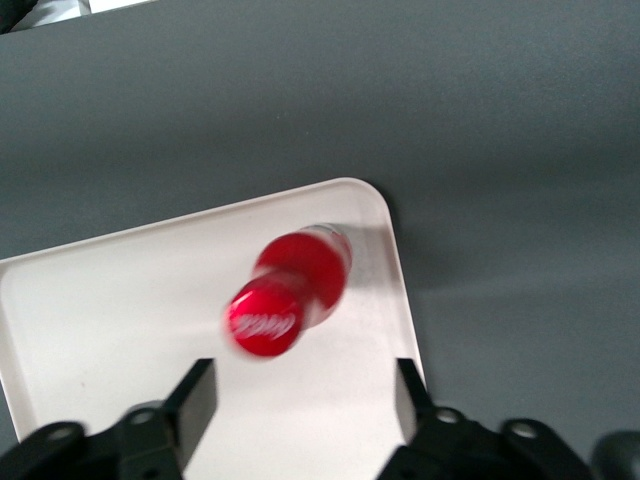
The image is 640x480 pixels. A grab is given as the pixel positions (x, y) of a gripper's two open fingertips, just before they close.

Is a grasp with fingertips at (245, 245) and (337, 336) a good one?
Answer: Yes

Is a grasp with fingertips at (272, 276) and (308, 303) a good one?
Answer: No

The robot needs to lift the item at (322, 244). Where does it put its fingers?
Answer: [[244, 253], [337, 326]]

